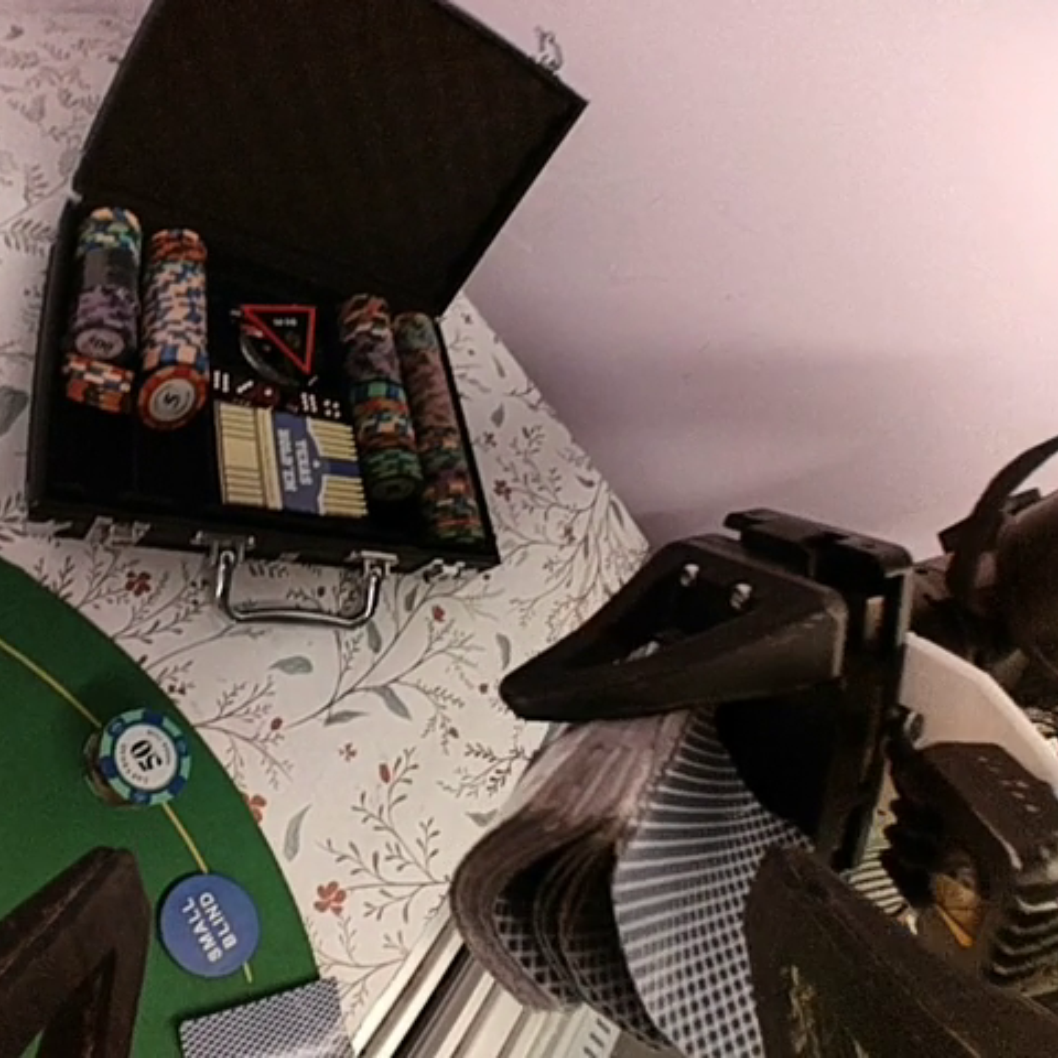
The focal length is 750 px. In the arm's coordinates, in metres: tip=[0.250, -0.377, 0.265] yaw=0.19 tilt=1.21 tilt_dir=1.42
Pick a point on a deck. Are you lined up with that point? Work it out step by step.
Deck: at (629, 884)
Going straight down, the gripper lands at: (44, 920)
Error right in the image ≈ 0.035 m
Error up in the image ≈ 0.004 m
Image right, in the arm's axes = (cos(yaw), sin(yaw)) = (cos(0.19), sin(0.19)) = (0.982, 0.189)
Image up, in the arm's axes = (-sin(yaw), cos(yaw)) = (-0.189, 0.982)
Move = error right × image right + error up × image up = 0.035 × (0.982, 0.189) + 0.004 × (-0.189, 0.982) = (0.034, 0.011) m
Target = tip + move = (0.250, -0.377) + (0.034, 0.011) = (0.284, -0.366) m
Length of the move = √(0.034² + 0.011²) = 0.036 m
Lined up (within 0.02 m)? 0.036 ≥ 0.02, so no
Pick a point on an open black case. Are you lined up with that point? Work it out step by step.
Open black case: at (278, 331)
Going straight down, the gripper lands at: (44, 920)
Error right in the image ≈ 0.045 m
Error up in the image ≈ 0.352 m
Image right, in the arm's axes = (cos(yaw), sin(yaw)) = (cos(0.19), sin(0.19)) = (0.982, 0.189)
Image up, in the arm's axes = (-sin(yaw), cos(yaw)) = (-0.189, 0.982)
Move = error right × image right + error up × image up = 0.045 × (0.982, 0.189) + 0.352 × (-0.189, 0.982) = (-0.022, 0.354) m
Target = tip + move = (0.250, -0.377) + (-0.022, 0.354) = (0.228, -0.023) m
Length of the move = √((-0.022)² + 0.354²) = 0.355 m
Lined up (within 0.02 m)? 0.355 ≥ 0.02, so no
